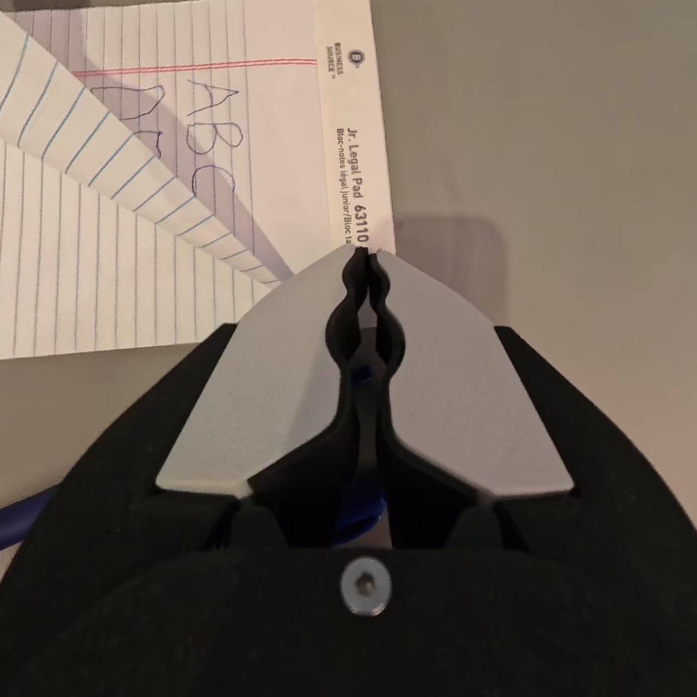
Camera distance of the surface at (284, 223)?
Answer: 14.8 centimeters.
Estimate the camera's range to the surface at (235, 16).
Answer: About 14.9 centimeters from the camera.
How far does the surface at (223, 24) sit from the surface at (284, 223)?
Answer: It comes to 8.3 centimeters.
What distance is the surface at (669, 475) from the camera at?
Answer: Close to 14.5 centimeters.
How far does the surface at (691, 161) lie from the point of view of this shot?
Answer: 14.6 centimeters, roughly.
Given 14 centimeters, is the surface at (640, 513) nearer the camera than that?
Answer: yes
